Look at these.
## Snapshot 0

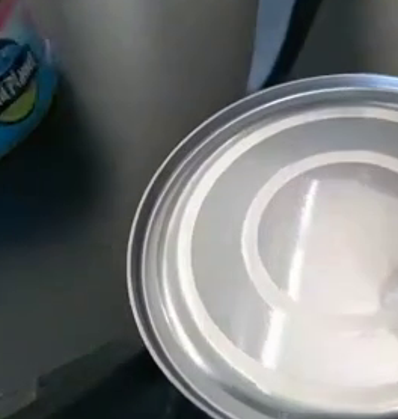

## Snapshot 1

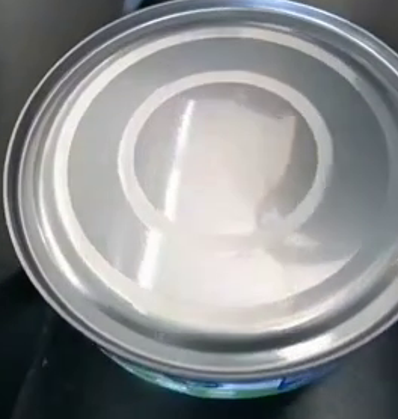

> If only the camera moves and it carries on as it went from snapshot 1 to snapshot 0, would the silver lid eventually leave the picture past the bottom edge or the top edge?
The bottom edge
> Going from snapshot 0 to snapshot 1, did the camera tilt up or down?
Down
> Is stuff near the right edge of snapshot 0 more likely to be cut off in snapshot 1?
No
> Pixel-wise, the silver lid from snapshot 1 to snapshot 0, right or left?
Right
